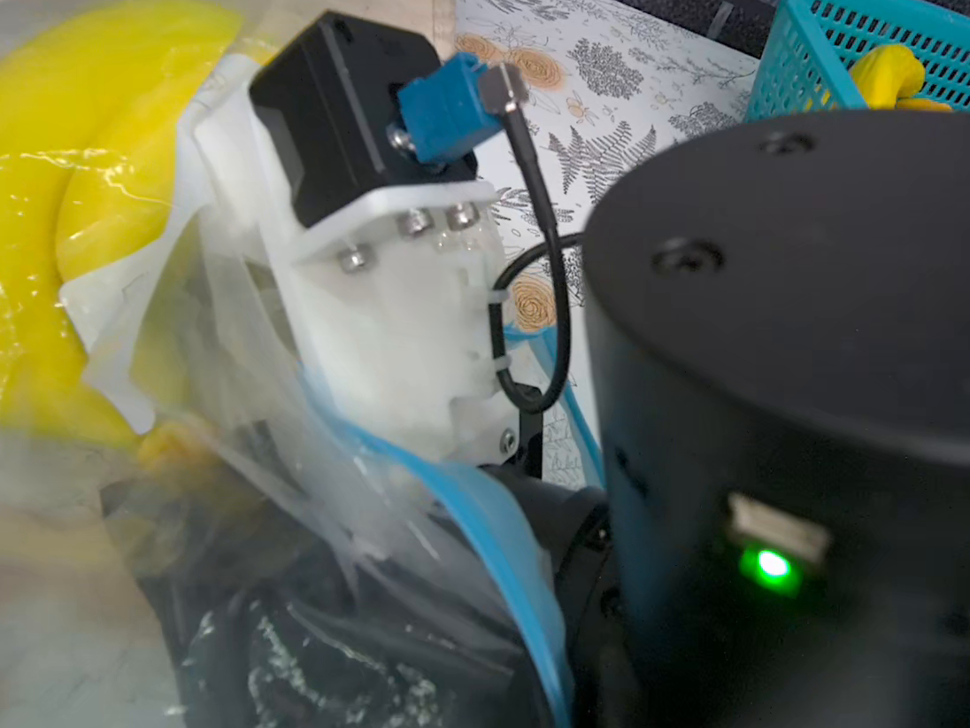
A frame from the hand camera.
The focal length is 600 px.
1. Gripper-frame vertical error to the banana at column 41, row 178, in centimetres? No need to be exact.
Up 5 cm.
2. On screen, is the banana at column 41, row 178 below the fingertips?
No.
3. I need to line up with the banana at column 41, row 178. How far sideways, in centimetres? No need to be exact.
Left 14 cm.
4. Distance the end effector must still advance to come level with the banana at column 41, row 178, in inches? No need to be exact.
4 in.
